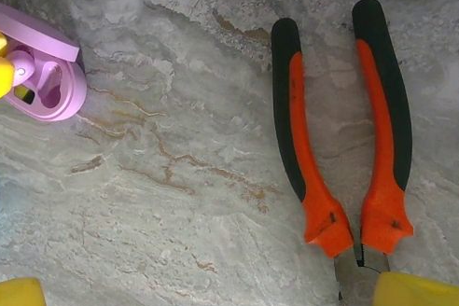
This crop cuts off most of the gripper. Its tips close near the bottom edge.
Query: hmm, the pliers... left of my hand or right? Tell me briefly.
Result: Right, that's it.
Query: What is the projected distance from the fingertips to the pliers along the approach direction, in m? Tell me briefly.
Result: Approx. 0.050 m.
